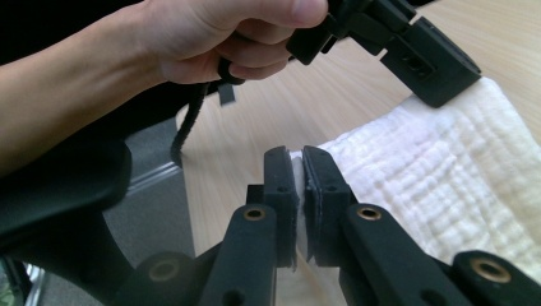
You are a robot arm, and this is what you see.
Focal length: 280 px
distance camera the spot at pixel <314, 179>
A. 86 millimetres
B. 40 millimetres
A

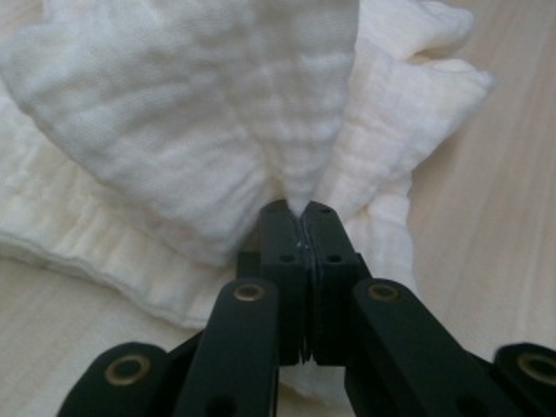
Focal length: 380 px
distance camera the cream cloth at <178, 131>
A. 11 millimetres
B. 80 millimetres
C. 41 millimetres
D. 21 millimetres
B

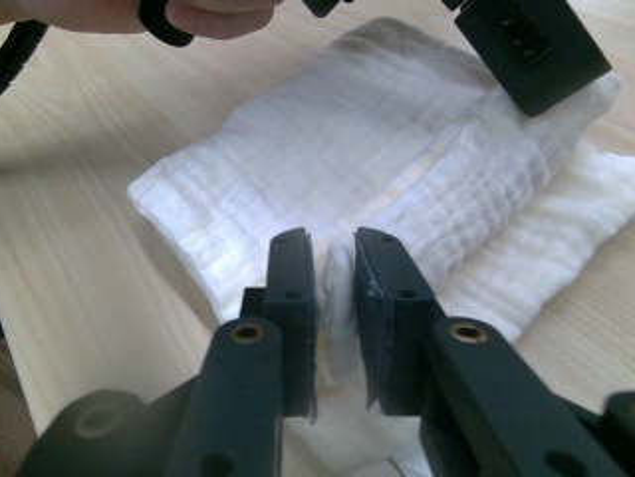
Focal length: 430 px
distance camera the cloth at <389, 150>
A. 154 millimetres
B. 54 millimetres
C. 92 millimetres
A

